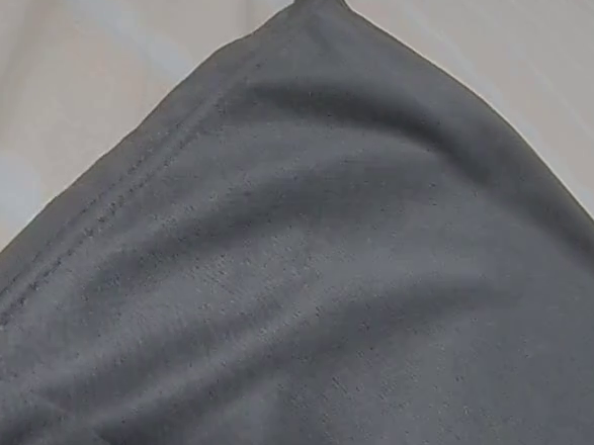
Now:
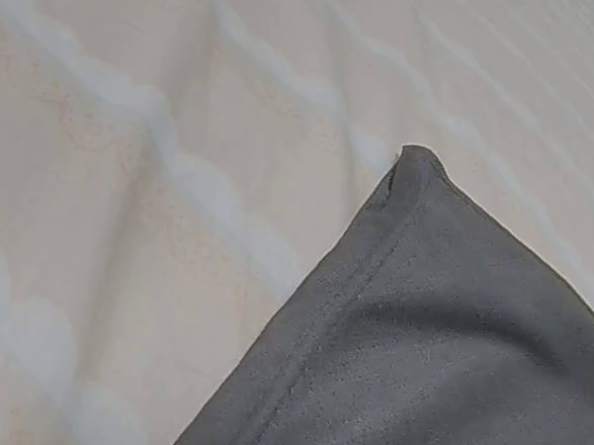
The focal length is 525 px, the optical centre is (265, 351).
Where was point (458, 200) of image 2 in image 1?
[357, 20]
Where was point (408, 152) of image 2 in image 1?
out of view
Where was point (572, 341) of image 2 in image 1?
[490, 149]
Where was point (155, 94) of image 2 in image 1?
out of view
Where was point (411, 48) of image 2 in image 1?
out of view
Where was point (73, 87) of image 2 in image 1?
out of view
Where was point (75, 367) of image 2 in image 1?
out of view
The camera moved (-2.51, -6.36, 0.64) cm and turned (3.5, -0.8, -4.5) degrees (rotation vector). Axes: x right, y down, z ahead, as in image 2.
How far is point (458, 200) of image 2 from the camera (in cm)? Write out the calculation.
Match in image 1: (357, 20)
Lens distortion: too large to triangulate
Estimated depth ≈ 20.2 cm
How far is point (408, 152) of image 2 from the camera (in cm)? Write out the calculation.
Match in image 1: out of view, so can't triangulate
Estimated depth ≈ 20.4 cm
